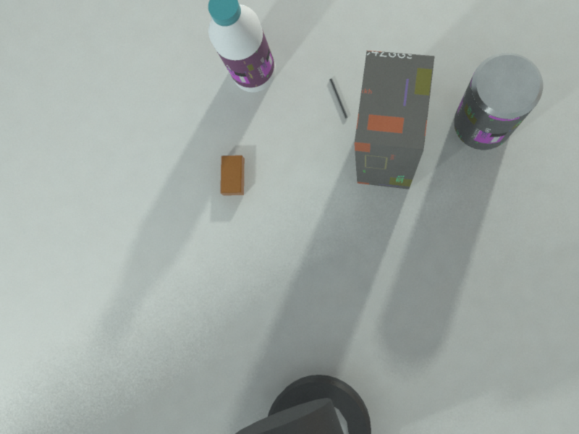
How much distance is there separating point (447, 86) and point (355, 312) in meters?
0.285

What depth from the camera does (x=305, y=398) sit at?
0.619 meters

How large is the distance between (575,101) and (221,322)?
0.478m

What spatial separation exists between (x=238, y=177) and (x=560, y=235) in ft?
1.204

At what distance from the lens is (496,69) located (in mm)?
557

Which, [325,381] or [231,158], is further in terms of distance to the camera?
[231,158]

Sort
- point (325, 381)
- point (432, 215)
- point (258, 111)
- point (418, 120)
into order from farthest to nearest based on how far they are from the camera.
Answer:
point (258, 111) > point (432, 215) > point (325, 381) > point (418, 120)

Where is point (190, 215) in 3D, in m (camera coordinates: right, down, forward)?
(-0.119, -0.002, 0.702)

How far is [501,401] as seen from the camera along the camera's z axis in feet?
2.053

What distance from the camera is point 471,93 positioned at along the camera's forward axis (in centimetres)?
56.4

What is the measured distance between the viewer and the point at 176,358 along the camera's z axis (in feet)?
2.224

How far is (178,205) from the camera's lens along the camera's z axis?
70.5cm

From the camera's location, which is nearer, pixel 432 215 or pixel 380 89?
pixel 380 89

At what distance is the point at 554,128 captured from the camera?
2.171ft

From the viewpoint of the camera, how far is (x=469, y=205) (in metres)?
0.661

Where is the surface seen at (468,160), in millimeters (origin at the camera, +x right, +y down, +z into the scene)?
(205, -65, 669)

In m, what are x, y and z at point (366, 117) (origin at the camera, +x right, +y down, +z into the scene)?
(0.068, -0.088, 0.513)

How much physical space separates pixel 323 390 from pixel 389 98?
31.0 cm

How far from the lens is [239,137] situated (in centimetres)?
70.8

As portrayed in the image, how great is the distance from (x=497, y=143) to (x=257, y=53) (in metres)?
0.281

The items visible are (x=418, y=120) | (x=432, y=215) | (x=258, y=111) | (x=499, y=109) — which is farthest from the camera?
(x=258, y=111)

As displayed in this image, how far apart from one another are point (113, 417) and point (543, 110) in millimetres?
609

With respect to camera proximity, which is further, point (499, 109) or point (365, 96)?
point (499, 109)
